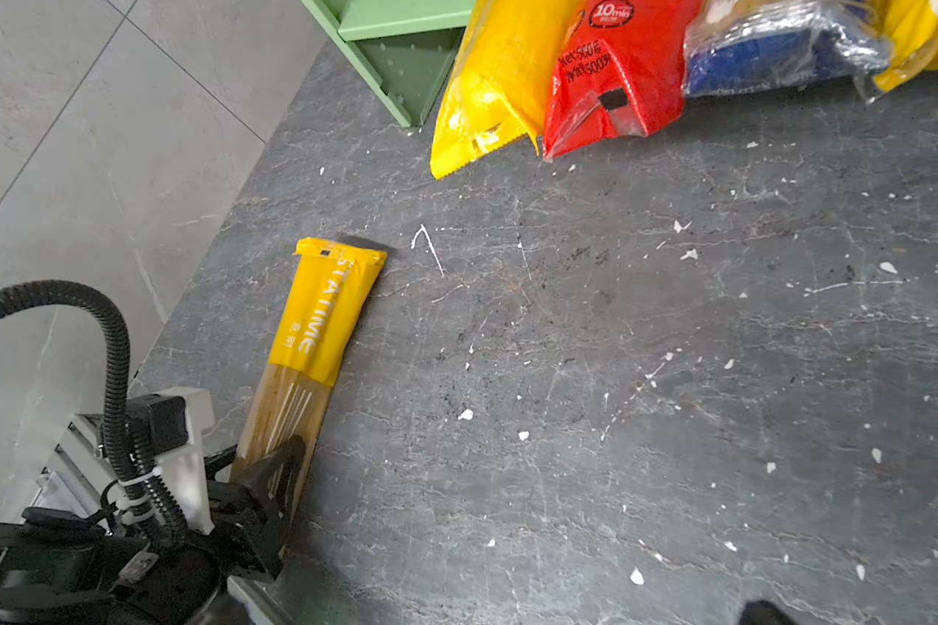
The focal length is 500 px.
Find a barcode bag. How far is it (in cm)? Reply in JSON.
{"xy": [785, 26], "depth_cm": 20.0}
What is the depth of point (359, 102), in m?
0.623
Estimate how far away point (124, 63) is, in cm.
61.8
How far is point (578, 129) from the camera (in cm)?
26.4
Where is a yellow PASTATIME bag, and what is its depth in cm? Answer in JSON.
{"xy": [336, 276], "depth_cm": 46.7}
